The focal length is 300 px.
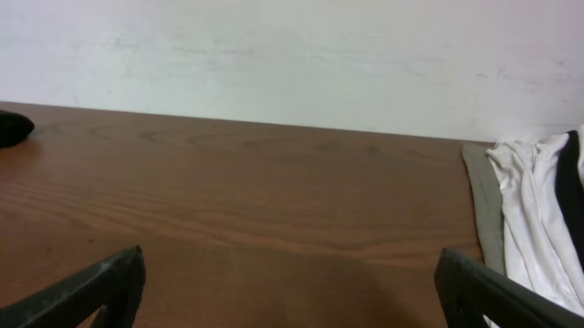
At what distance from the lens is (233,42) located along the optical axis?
555 mm

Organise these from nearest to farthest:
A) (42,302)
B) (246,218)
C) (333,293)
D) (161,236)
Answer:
(42,302) → (333,293) → (161,236) → (246,218)

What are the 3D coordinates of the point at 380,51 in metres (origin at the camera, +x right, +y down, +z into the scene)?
(0.165, -0.200, 0.530)

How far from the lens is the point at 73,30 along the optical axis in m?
0.583

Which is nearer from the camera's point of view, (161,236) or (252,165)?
(161,236)

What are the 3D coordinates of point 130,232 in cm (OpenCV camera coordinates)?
(-18.2, 8.0, 33.6)

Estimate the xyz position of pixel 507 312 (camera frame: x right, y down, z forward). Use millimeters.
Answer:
(49, 33, 65)

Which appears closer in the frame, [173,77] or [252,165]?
[252,165]

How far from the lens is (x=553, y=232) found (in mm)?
336

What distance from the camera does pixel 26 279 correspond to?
278 millimetres

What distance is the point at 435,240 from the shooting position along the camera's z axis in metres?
0.343

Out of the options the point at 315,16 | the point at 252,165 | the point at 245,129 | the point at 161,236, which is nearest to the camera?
the point at 161,236

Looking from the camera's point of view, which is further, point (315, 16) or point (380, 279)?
point (315, 16)

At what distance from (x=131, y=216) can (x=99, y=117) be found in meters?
0.365

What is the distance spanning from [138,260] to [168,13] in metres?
0.573

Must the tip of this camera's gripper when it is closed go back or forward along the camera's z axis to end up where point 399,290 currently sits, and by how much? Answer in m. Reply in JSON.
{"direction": "forward", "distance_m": 0.189}

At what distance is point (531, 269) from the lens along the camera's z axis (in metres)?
0.298

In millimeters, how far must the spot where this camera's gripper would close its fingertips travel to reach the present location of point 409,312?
224

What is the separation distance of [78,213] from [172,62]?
35.0 cm

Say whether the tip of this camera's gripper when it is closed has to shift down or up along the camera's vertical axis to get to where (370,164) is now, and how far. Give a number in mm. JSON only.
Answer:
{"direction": "up", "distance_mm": 32}

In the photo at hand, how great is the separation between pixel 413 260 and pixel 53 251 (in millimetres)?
383

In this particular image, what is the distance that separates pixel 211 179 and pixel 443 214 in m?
0.323

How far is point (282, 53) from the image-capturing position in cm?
55.3

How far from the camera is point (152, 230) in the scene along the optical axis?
34.2 cm

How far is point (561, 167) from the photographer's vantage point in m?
0.444

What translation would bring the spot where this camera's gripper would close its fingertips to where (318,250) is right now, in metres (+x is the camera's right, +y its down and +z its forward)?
(0.033, 0.062, 0.231)

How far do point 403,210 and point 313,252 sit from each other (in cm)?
14.7
